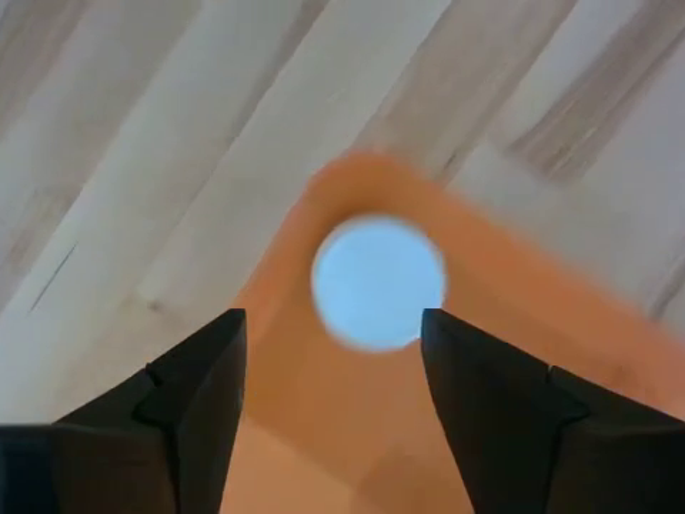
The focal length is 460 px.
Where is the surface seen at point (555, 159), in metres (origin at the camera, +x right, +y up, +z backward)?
(0.087, 0.040, -0.199)

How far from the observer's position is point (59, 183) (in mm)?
199

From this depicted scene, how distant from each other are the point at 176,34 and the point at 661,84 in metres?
0.204

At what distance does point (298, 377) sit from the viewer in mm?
201

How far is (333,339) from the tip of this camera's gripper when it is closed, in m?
0.093

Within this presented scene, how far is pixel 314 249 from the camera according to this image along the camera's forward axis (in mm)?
200

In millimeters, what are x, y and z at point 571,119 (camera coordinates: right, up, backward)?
(94, 57, -199)

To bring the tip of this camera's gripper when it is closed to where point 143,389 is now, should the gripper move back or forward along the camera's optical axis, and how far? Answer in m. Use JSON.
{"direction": "back", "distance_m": 0.044}

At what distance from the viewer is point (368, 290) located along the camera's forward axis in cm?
12.8

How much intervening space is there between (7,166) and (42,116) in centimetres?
2.8

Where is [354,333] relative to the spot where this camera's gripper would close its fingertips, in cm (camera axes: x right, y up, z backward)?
(0.3, -0.3, -1.9)

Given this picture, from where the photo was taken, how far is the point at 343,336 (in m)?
0.129

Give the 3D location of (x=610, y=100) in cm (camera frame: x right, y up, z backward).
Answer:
(10.9, 6.4, -19.9)

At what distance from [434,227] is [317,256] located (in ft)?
0.271

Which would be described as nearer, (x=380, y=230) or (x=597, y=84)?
(x=380, y=230)

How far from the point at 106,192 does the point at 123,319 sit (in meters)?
0.058

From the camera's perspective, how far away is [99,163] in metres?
0.199

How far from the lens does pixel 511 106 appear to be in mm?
199

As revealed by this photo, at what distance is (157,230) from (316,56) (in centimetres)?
10.3

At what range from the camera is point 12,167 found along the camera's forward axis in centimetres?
19.8

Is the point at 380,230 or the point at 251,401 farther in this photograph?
the point at 251,401

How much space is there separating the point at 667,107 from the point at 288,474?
22.0 centimetres

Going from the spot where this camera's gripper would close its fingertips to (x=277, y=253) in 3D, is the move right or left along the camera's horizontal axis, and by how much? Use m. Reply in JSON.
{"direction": "left", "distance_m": 0.029}

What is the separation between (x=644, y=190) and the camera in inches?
7.86
